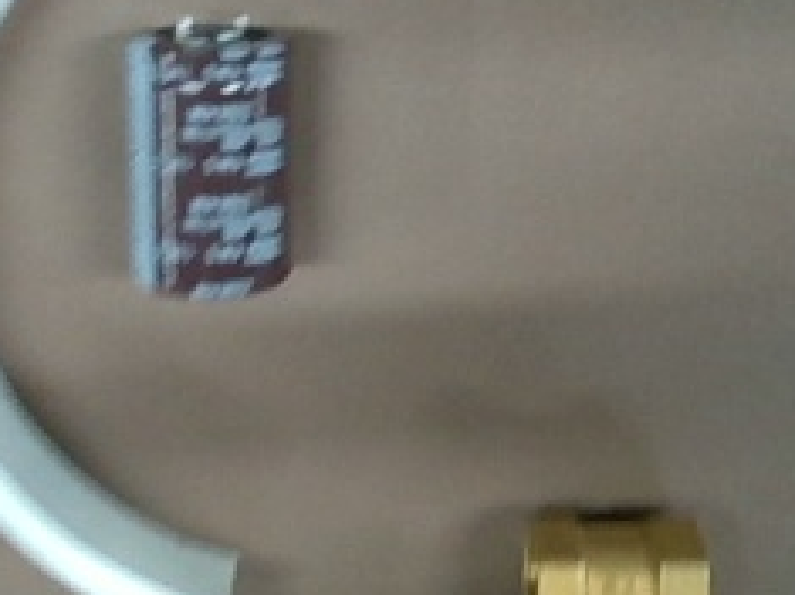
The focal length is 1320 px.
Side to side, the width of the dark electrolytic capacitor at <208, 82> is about 28 millimeters.
